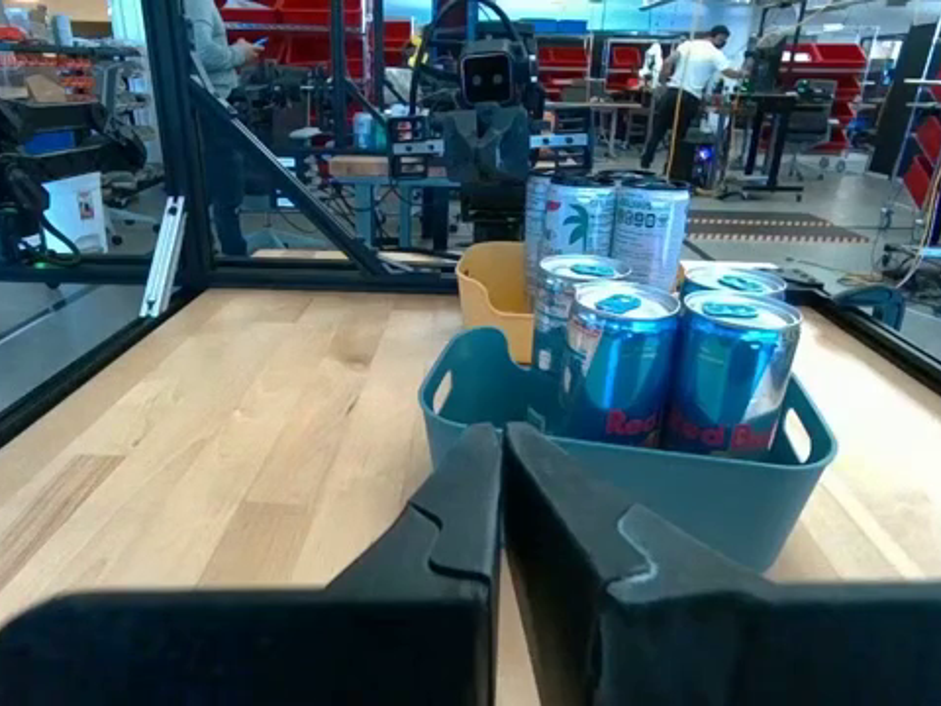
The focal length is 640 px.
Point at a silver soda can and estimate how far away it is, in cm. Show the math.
Position in the image: (651, 202)
Endpoints: (615, 229), (683, 238)
Size in the image = sqrt((683 - 615)^2 + (238 - 229)^2) = 69 px
Actual size ≈ 5.6 cm
Depth = focal length * actual size / size in the image = 640 * 5.6 / 69 = 51.9 cm
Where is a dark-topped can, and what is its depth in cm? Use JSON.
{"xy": [740, 326], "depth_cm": 27.3}
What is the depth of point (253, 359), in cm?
58.0
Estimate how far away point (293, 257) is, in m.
0.833
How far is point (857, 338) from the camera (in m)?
0.648
